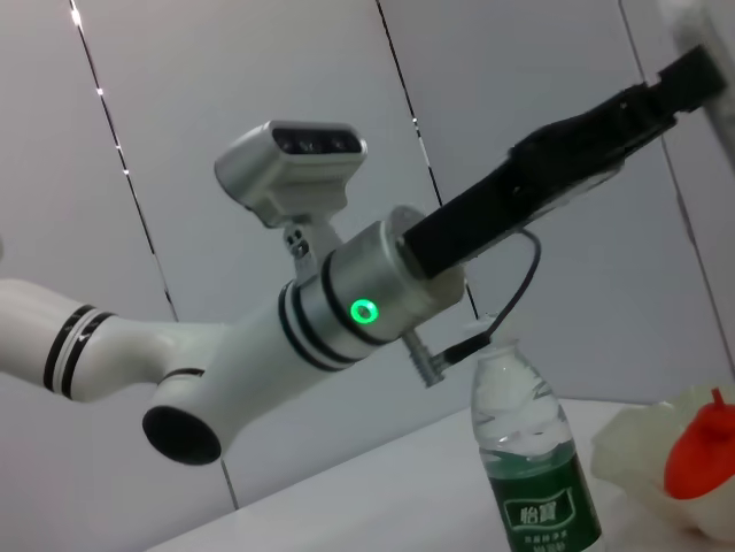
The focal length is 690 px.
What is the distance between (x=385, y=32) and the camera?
1.014 meters

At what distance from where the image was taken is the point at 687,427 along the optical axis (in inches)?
19.75

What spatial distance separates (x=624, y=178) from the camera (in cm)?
70.2

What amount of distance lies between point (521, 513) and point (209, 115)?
26.69 inches

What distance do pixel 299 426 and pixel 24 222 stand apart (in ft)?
1.367

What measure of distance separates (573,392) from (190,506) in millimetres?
495

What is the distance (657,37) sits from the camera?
2.042 ft

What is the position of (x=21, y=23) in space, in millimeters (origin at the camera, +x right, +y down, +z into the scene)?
(-431, -309, 853)

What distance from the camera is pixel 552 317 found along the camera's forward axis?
86.8 centimetres

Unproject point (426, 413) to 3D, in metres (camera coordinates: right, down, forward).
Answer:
(0.072, 0.190, 0.975)

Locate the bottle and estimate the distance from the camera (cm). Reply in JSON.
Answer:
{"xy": [534, 467], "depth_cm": 42.7}

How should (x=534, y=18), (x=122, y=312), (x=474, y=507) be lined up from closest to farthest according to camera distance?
(x=474, y=507), (x=534, y=18), (x=122, y=312)

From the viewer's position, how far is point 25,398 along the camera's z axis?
812 mm

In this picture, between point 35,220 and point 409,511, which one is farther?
point 35,220

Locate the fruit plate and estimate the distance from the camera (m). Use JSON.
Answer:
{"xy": [644, 443], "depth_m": 0.543}

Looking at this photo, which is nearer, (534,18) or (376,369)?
(534,18)

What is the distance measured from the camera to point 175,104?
90.5 centimetres

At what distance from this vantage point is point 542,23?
741 mm

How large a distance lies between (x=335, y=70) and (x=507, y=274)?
37.3 centimetres
